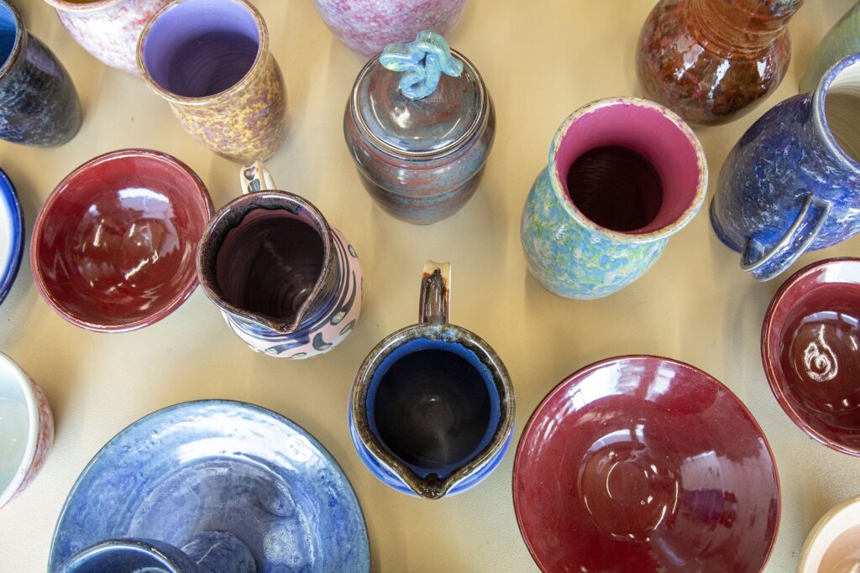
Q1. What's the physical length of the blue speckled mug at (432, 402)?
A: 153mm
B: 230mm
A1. A

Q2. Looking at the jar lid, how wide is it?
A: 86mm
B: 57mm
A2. A

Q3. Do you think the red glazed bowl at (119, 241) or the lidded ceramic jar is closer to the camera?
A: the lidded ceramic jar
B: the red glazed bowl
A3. A

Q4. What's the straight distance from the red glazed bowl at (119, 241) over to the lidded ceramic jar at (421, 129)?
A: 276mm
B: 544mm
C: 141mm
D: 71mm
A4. A

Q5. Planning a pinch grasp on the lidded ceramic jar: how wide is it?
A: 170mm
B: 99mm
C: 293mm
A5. B

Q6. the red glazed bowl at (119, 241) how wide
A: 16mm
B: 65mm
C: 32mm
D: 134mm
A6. D

